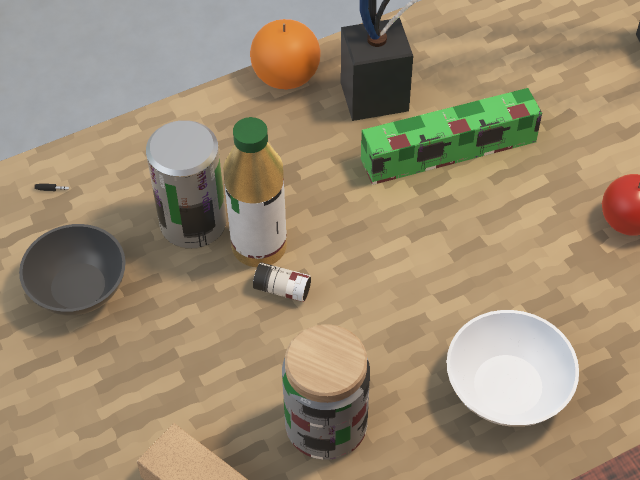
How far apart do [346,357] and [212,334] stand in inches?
7.64

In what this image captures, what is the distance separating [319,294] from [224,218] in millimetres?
122

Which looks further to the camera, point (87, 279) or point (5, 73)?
point (5, 73)

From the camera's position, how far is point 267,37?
51.53 inches

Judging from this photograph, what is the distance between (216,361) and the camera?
1162 millimetres

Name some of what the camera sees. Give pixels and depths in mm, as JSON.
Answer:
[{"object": "can", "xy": [187, 183], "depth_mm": 1146}, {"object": "jar", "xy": [326, 391], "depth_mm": 1010}]

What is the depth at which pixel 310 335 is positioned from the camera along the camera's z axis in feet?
3.412

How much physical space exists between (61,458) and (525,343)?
428mm

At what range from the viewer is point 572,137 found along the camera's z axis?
4.309 feet

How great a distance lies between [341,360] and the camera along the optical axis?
1.026 m

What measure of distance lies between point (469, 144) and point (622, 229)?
17.5cm

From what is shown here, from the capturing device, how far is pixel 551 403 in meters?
1.118

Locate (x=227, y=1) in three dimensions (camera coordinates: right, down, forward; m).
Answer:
(-0.173, -0.447, 2.371)

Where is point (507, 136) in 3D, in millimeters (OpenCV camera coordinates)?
(190, -105, 1285)

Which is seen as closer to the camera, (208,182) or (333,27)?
(208,182)

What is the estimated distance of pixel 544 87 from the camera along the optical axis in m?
1.353

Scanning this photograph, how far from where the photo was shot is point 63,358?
1.165m
